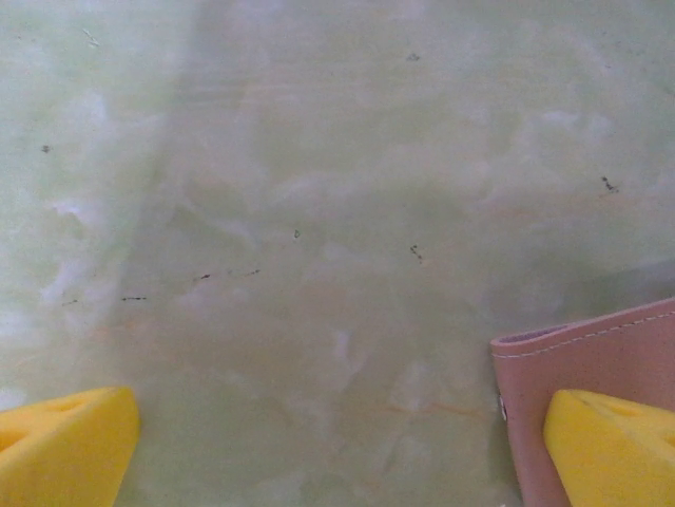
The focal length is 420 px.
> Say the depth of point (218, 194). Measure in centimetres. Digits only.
9.8
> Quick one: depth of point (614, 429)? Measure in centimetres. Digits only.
7.3
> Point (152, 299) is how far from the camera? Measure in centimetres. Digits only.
9.6
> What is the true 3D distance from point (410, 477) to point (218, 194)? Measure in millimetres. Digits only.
82
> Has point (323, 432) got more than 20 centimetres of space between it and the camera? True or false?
False
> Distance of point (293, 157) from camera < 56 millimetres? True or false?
False
